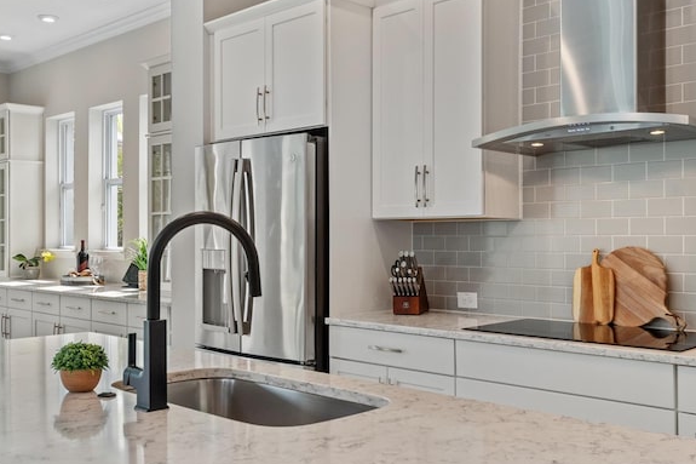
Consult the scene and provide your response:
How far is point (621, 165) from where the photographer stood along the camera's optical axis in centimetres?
323

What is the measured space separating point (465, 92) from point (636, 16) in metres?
0.78

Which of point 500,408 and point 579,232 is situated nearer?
point 500,408

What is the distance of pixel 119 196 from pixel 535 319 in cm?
473

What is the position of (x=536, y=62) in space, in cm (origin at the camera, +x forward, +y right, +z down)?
(353, 87, -78)

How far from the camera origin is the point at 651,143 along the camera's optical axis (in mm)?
3135

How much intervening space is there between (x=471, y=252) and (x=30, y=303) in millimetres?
4368

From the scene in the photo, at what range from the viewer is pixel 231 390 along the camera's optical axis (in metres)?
2.12

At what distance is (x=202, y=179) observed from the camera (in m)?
4.11

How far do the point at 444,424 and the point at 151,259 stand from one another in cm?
68

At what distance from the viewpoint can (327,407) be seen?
188 centimetres

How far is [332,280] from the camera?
3666 mm

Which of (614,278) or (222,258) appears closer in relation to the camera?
(614,278)

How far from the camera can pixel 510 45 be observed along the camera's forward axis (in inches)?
139

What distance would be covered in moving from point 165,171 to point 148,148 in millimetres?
244

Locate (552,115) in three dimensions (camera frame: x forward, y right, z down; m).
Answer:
(3.46, 0.92, -0.52)

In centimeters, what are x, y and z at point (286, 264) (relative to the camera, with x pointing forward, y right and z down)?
(369, -29, 16)

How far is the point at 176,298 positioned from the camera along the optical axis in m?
4.33

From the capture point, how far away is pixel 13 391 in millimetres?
1829

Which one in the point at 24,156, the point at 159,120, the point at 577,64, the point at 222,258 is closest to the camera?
the point at 577,64

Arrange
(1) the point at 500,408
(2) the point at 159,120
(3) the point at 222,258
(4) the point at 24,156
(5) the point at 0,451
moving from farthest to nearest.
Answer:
1. (4) the point at 24,156
2. (2) the point at 159,120
3. (3) the point at 222,258
4. (1) the point at 500,408
5. (5) the point at 0,451

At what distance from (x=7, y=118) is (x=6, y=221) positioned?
1013 millimetres

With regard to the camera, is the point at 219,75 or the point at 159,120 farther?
the point at 159,120
